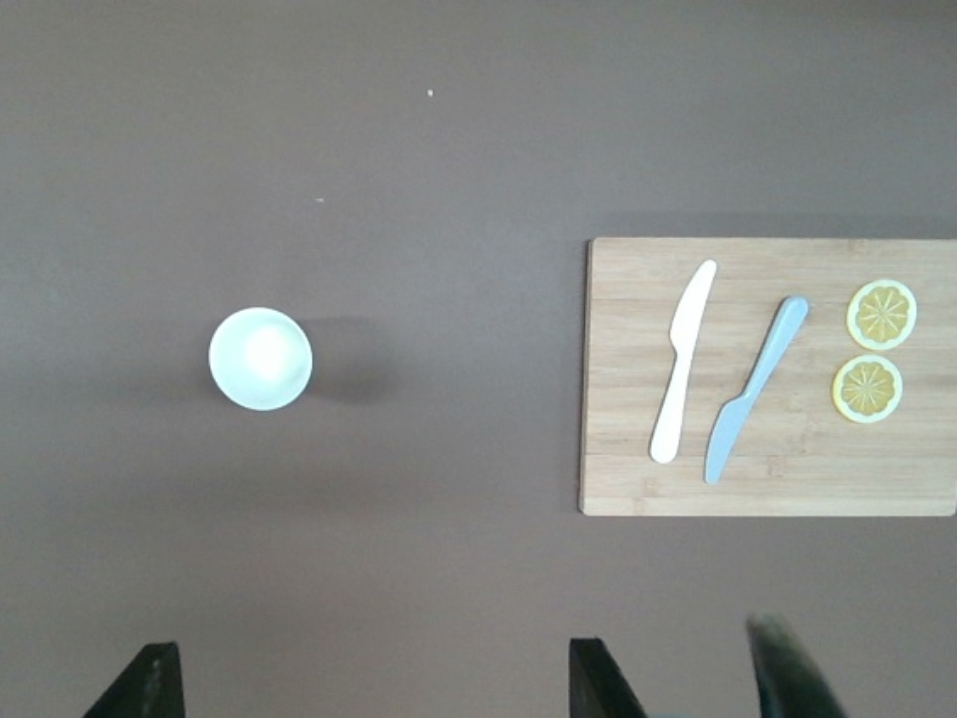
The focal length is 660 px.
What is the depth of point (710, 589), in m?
0.59
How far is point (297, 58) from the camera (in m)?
0.54
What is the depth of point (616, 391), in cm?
55.7
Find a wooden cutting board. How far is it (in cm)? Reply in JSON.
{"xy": [800, 459], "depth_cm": 56.3}
